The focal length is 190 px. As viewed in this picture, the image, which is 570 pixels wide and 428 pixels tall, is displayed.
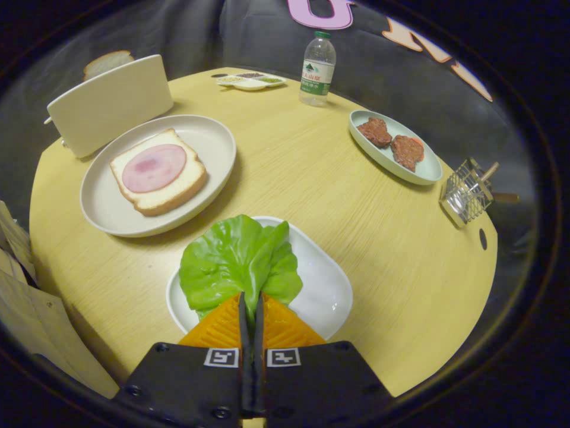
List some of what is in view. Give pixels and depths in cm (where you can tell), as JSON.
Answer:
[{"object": "small condiment dish", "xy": [250, 81], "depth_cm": 37.9}, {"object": "pale green plate", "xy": [426, 169]}, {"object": "cream toaster", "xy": [111, 104]}, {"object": "wire holder", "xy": [464, 193]}, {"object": "white tray", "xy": [325, 285], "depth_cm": 16.1}, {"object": "green lettuce leaf", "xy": [235, 261], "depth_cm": 14.2}]

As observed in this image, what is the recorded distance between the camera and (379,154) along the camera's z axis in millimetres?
253

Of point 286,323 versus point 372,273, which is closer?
point 286,323

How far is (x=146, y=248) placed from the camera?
156 mm

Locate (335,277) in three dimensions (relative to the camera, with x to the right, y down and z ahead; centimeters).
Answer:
(4.8, 6.5, 16.3)

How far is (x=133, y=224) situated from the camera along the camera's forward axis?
0.154 m

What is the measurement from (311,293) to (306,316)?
24mm

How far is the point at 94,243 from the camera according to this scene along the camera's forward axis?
0.140 m

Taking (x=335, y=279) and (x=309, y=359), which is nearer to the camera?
(x=309, y=359)

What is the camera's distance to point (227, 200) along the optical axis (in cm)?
20.5

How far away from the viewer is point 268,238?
159 millimetres

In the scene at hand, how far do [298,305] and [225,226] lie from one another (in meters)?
0.101

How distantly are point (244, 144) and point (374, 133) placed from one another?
0.767 ft

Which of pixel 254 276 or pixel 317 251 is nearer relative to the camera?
pixel 254 276

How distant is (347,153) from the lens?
0.286m

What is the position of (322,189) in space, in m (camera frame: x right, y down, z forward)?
(0.047, -0.035, 0.238)

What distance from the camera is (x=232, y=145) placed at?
0.200 meters

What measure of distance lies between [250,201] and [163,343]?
0.578 feet
